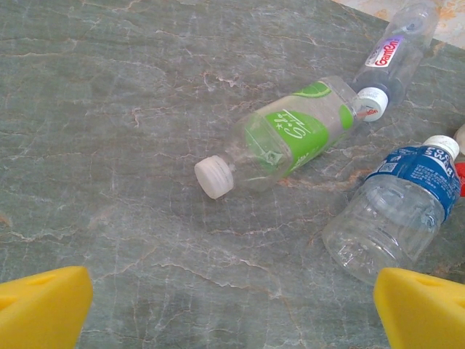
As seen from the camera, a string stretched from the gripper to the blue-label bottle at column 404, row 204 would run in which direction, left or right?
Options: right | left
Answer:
right
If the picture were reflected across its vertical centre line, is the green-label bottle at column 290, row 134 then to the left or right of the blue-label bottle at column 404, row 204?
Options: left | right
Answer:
right
